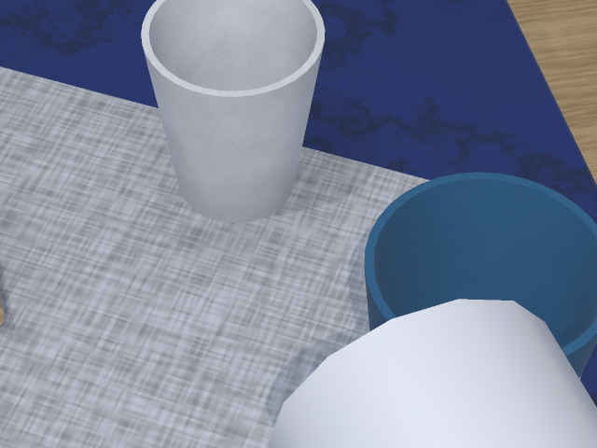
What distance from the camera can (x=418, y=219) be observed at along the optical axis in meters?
0.51

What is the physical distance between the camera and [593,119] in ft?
5.96

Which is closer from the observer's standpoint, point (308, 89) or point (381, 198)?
point (308, 89)

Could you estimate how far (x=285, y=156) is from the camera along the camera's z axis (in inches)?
24.12

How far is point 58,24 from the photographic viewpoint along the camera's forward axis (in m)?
0.71

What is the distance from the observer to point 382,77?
2.284 feet

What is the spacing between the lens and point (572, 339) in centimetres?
51.1

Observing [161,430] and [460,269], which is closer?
[460,269]

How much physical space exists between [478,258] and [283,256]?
0.12 meters

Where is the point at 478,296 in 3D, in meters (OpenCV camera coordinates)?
(0.064, 0.025, 0.540)

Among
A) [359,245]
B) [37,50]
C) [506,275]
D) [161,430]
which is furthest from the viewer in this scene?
[37,50]

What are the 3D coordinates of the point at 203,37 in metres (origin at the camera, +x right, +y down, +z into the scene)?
(-0.039, -0.076, 0.626)

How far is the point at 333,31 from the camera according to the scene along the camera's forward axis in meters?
0.71

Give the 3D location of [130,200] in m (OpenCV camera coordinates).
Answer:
(-0.071, -0.010, 0.645)

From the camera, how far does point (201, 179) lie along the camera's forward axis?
2.023 feet

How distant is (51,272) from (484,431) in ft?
1.34

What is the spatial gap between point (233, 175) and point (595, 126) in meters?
1.26

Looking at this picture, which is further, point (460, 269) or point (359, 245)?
point (359, 245)

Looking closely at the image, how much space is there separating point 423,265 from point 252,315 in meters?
0.11

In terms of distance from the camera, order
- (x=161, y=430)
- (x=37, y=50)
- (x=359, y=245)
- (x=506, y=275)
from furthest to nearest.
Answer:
(x=37, y=50), (x=359, y=245), (x=161, y=430), (x=506, y=275)

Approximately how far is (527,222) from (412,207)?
0.133 ft

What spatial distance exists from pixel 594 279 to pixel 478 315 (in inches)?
9.97

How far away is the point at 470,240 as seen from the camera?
52.2 cm
